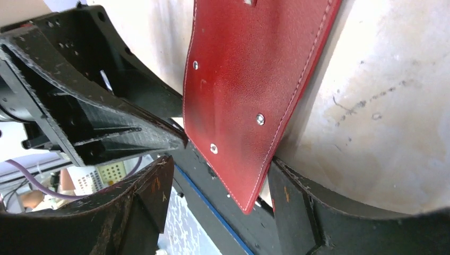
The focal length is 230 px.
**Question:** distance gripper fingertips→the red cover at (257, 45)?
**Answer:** ~7.3 centimeters

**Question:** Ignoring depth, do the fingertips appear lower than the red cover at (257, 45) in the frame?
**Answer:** yes

